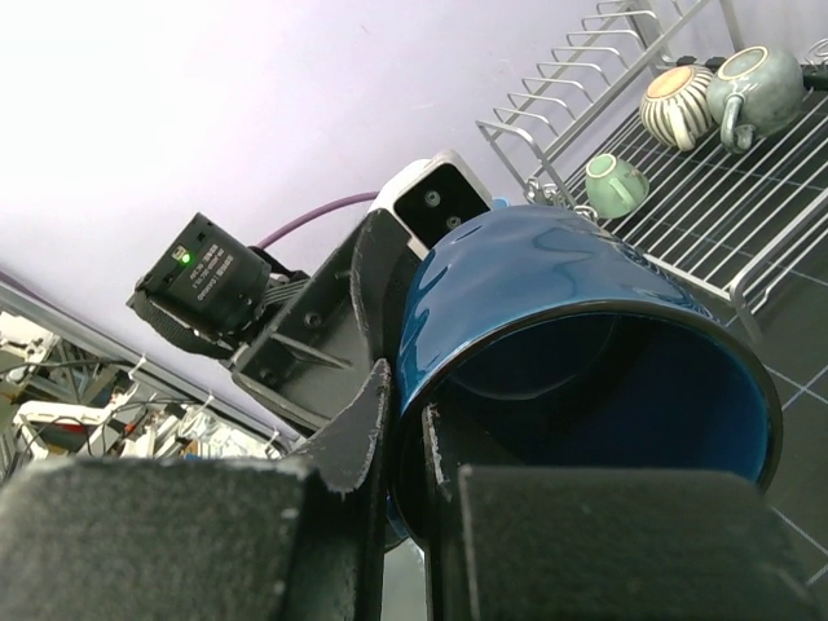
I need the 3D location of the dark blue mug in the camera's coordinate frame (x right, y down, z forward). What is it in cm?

(6.1, 1.7, 18.4)

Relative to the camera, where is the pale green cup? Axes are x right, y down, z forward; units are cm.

(27.0, -16.6, 67.9)

